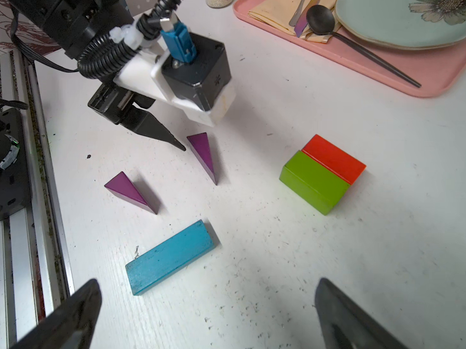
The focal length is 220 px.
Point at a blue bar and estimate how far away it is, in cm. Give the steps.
Position in the image: (169, 257)
Edges: (161, 243), (178, 270)
Size in pixels = √((178 − 161)² + (270 − 243)²) = 32 px
Physical size ≈ 3.1 cm
Distance = focal length × physical size ÷ size in pixels = 220 × 3.1 ÷ 32 = 21.3 cm
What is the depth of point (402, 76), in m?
0.303
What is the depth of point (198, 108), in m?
0.137
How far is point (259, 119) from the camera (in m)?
0.307
